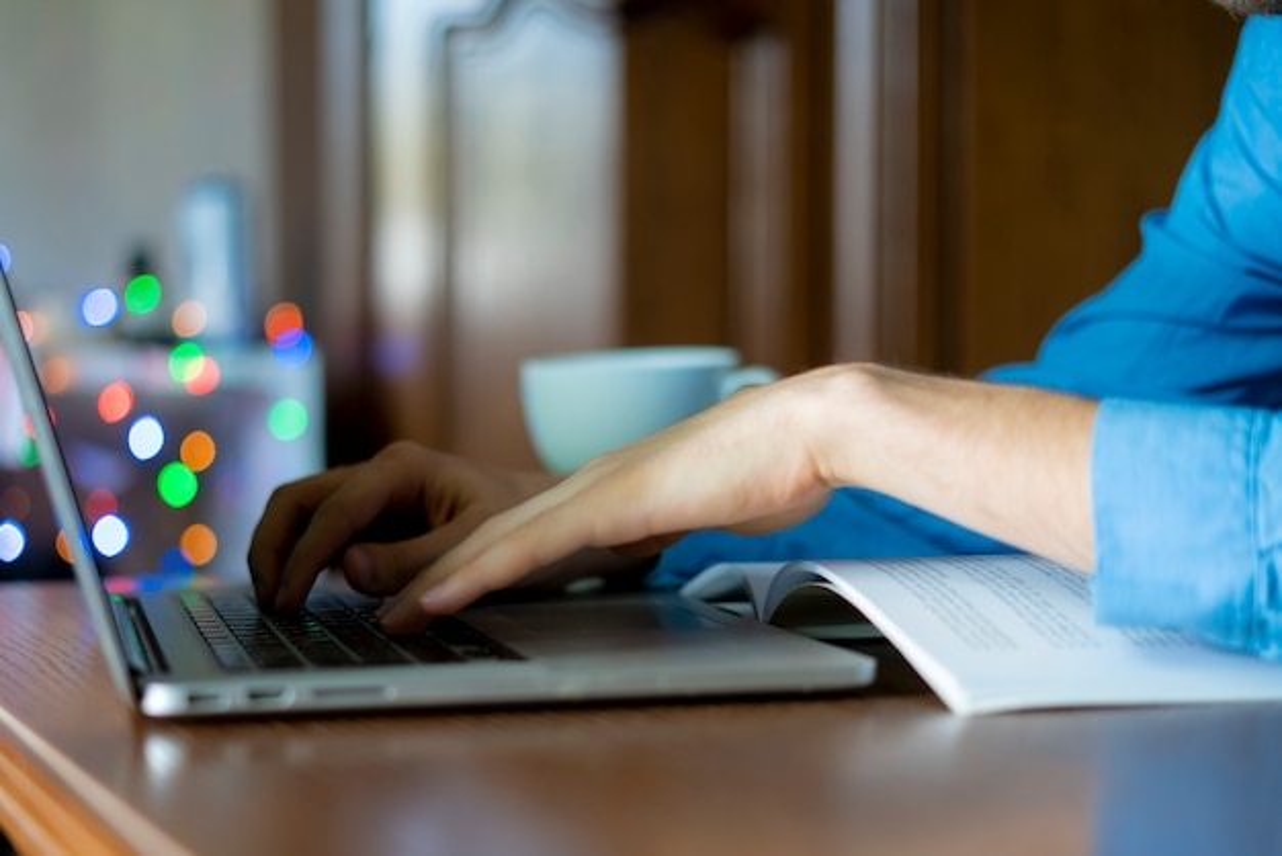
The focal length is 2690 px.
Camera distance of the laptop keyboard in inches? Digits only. 34.7
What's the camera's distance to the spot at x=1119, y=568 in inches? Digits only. 32.0
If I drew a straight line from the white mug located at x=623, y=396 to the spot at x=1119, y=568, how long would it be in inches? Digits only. 20.9
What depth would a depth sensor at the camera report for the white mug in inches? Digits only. 51.9
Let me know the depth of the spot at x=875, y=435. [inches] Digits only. 33.7
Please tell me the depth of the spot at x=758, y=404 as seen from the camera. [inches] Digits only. 34.6
